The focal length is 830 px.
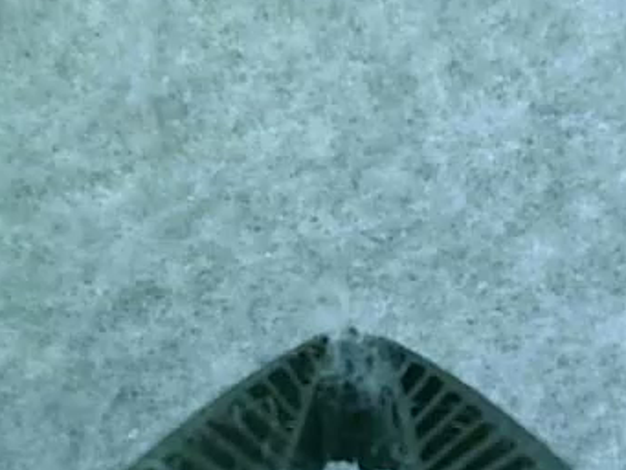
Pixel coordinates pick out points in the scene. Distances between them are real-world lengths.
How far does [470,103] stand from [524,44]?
0.046 ft

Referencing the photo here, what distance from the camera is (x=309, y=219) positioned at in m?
0.14

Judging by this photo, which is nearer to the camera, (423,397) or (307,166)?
(423,397)

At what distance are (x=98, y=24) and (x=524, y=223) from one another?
0.09 metres

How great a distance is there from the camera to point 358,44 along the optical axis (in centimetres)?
14.6

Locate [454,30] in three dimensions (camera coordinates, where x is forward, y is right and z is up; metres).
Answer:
(0.144, 0.025, 0.036)

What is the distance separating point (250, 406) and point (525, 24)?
81mm

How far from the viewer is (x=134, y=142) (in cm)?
15.1

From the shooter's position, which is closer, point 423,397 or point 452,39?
point 423,397

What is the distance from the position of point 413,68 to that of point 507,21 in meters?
0.02

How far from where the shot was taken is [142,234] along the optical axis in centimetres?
14.9

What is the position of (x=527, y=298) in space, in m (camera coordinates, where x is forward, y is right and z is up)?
(0.137, 0.036, -0.011)

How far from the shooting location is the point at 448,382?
0.371ft

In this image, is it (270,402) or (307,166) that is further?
(307,166)

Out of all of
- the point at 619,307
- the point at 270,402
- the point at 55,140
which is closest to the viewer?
the point at 270,402

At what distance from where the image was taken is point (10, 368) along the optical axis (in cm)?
15.1

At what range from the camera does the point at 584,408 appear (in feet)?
0.44

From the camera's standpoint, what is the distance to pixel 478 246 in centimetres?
13.9

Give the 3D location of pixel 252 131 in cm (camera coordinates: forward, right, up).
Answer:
(14.8, -1.1, 1.8)

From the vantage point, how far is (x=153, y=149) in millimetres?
151

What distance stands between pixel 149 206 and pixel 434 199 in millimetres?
50

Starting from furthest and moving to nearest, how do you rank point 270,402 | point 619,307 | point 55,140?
point 55,140 → point 619,307 → point 270,402
